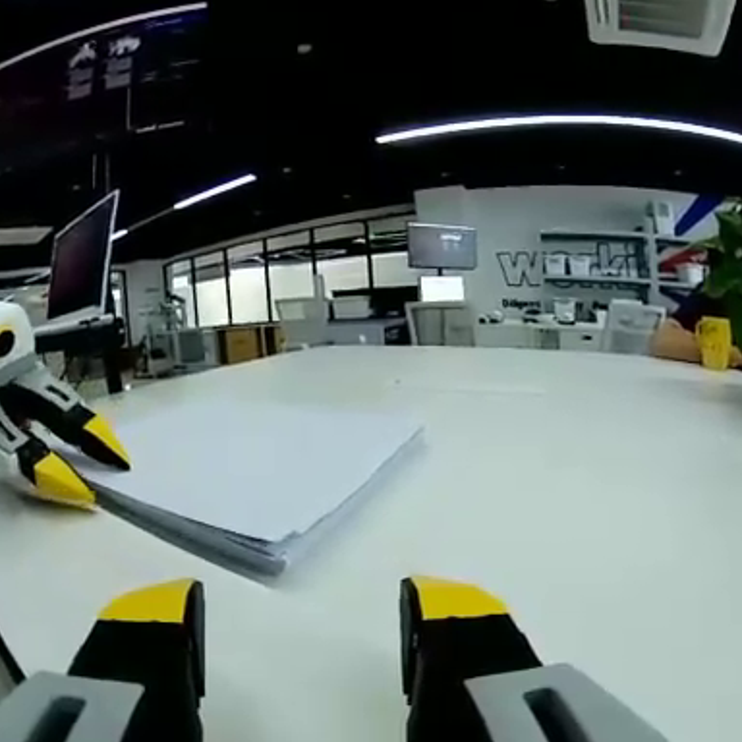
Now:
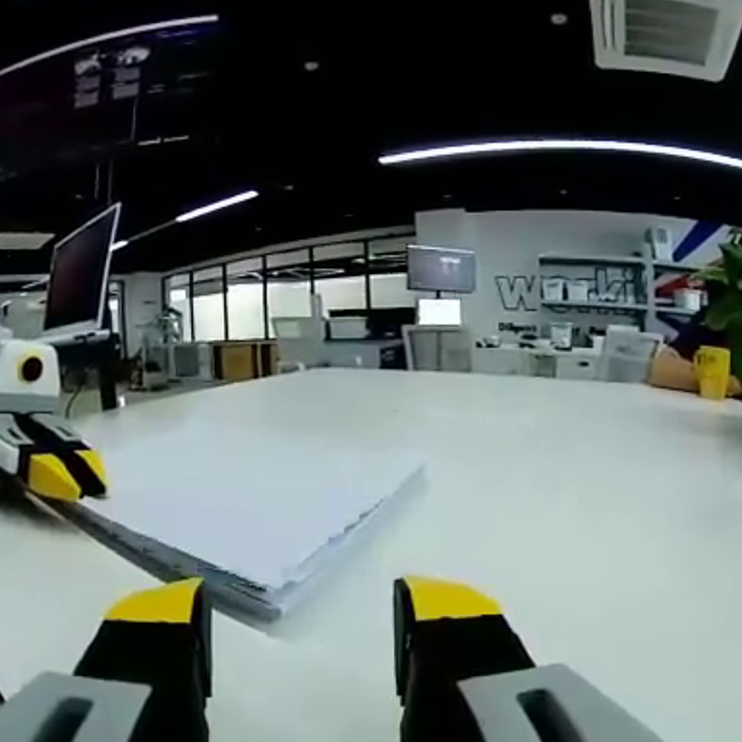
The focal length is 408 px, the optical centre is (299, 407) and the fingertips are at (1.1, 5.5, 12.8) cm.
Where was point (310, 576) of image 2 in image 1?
[312, 529]
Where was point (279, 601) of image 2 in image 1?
[282, 553]
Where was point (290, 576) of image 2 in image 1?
[293, 530]
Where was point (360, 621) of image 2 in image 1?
[361, 580]
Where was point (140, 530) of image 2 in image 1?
[146, 500]
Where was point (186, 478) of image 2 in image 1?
[192, 449]
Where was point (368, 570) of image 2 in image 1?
[369, 528]
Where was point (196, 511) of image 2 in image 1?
[201, 477]
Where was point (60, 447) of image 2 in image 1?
[64, 421]
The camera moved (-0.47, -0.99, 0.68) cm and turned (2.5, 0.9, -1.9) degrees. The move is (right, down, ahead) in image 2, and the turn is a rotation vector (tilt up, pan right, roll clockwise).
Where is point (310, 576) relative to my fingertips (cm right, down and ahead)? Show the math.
Same point in image 1: (312, 529)
Lens distortion: too large to triangulate
Depth ≈ 19.5 cm
Right of the camera ≈ 0.5 cm
Down from the camera ≈ 8.6 cm
Offset = (right, down, depth) − fingertips = (0.5, 8.6, 19.5) − (1.1, 5.5, 12.8) = (-0.6, 3.1, 6.7) cm
Would closing now pinch that exact spot? no
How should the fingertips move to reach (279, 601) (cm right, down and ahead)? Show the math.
Same point in image 1: (282, 553)
Lens distortion: too large to triangulate
Depth ≈ 17.1 cm
Right of the camera ≈ -0.9 cm
Down from the camera ≈ 8.9 cm
Offset = (right, down, depth) − fingertips = (-0.9, 8.9, 17.1) − (1.1, 5.5, 12.8) = (-2.0, 3.4, 4.3) cm
Would closing now pinch that exact spot? no
